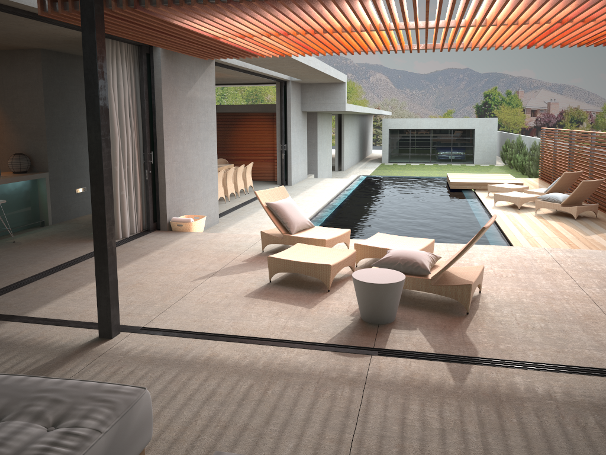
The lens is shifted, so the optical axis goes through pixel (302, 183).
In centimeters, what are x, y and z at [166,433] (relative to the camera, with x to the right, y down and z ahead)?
(-77, 142, 297)

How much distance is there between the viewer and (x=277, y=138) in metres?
16.4

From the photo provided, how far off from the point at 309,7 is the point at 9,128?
646 cm

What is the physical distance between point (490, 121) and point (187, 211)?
25.9 metres

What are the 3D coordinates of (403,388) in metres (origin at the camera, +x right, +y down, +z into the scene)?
(0.66, 1.35, 3.45)

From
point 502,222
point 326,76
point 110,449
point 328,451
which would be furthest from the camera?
point 326,76

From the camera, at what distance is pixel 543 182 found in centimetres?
1686

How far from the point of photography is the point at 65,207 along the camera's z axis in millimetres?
9313

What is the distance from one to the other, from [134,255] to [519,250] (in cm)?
519

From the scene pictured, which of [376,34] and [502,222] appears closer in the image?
[376,34]

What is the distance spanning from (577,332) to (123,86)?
6.66 meters

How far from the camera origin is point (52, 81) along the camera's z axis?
8.91 meters

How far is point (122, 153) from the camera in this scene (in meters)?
7.91

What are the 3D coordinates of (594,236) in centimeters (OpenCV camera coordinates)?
(513, 93, 921)

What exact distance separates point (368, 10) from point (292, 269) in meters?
2.74

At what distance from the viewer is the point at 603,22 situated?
5724 mm

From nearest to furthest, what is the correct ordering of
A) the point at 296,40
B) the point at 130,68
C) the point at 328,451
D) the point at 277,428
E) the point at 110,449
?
1. the point at 110,449
2. the point at 328,451
3. the point at 277,428
4. the point at 296,40
5. the point at 130,68

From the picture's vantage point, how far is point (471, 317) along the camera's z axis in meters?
4.72

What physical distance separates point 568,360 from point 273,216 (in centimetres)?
401

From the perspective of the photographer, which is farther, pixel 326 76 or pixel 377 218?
pixel 326 76

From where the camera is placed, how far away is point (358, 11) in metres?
5.13

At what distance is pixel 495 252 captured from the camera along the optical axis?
6983mm
